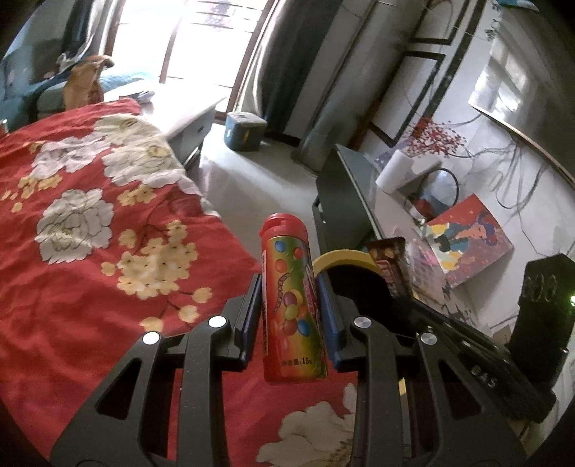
toward the wrapper, the camera-relative depth direction for the red-capped candy tube: farther
The translation of the painting at [467, 244] that puts it where the blue box at [246, 130] is, in camera coordinates, is 95.5 centimeters left, 77.6 centimeters up and 88.3 centimeters forward.
If the robot picked up the blue box at [246, 130], it would carry it to the wrapper by moving it to the right in the frame.
The vertical direction in the picture that takes the wrapper to the blue box at [246, 130] is up.
Vertical direction in the photo, the red-capped candy tube to the blue box at [246, 130]: up.
Taking the red-capped candy tube as reference, the painting appears on the right side in the photo.
